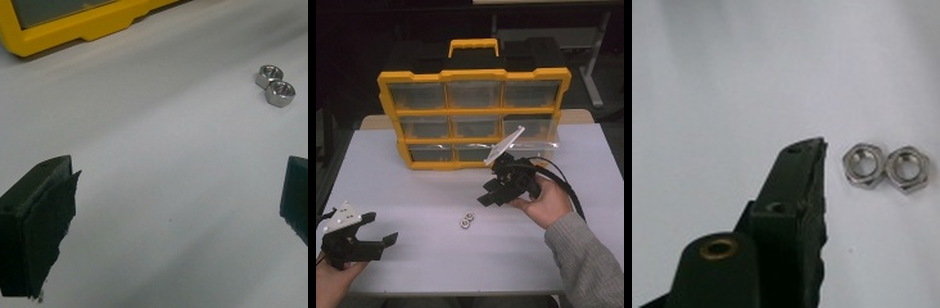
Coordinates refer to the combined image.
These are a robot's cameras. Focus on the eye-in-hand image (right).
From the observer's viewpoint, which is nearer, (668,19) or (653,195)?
(653,195)

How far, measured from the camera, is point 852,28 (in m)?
0.271

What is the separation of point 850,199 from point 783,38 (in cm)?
11.2

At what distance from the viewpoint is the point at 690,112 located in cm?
28.2

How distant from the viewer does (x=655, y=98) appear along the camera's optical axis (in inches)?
11.51

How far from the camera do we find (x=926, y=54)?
0.251m

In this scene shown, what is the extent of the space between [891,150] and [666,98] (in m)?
0.143

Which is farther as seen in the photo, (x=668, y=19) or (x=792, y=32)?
(x=668, y=19)

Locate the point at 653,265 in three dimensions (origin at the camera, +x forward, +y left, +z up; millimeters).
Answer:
(255, 69, -59)

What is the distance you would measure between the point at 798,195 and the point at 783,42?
0.707 ft

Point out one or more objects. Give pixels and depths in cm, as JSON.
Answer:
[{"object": "white counter", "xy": [725, 25], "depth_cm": 29.7}]

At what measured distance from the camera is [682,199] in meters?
0.264

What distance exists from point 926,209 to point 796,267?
0.538 feet

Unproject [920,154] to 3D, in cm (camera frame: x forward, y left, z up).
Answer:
(22.3, -6.9, 0.0)

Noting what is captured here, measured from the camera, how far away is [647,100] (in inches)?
11.56

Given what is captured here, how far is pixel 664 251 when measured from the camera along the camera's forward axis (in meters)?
0.256

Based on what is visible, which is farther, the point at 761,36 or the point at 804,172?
the point at 761,36

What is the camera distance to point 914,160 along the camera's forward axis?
0.229 metres
